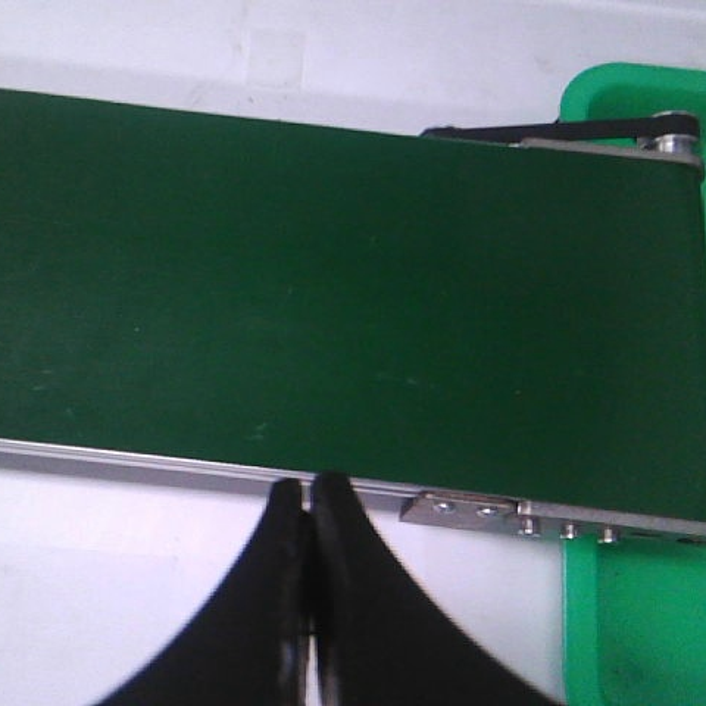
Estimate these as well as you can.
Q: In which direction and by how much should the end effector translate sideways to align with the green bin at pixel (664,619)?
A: 14.7 cm right
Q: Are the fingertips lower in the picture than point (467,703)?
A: no
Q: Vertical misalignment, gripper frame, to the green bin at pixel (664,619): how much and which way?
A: 15.0 cm down
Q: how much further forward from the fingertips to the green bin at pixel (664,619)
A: 15.1 cm
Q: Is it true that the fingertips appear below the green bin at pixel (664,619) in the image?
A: no
